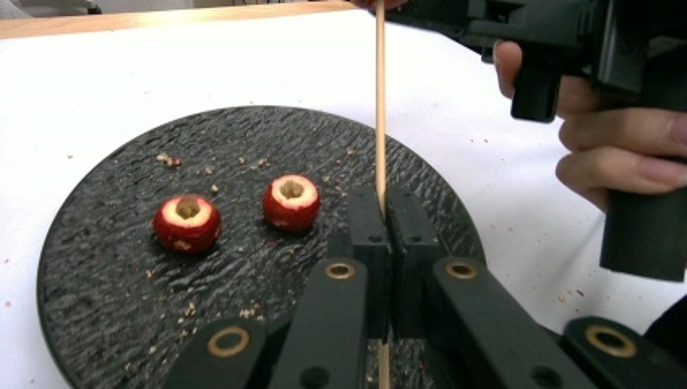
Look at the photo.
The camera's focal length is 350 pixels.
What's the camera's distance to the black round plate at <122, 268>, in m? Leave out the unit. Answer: 0.152
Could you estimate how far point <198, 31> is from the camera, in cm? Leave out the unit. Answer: 36.7
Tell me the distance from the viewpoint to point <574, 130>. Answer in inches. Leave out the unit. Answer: 5.6
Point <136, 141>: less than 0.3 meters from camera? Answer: Yes
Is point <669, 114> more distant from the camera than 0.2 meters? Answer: No
